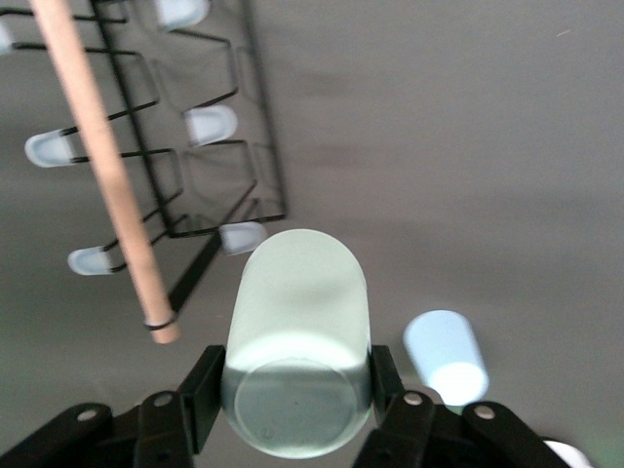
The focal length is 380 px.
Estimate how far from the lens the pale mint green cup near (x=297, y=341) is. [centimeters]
It's about 12.5 centimeters away.
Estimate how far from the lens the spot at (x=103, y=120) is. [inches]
The depth is 7.6 inches.
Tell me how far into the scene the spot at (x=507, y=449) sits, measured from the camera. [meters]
About 0.090 meters from the camera.
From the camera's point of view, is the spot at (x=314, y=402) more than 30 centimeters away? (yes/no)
No
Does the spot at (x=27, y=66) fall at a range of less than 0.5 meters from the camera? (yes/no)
Yes
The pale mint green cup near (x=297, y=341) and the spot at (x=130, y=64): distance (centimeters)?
~33.2 centimeters
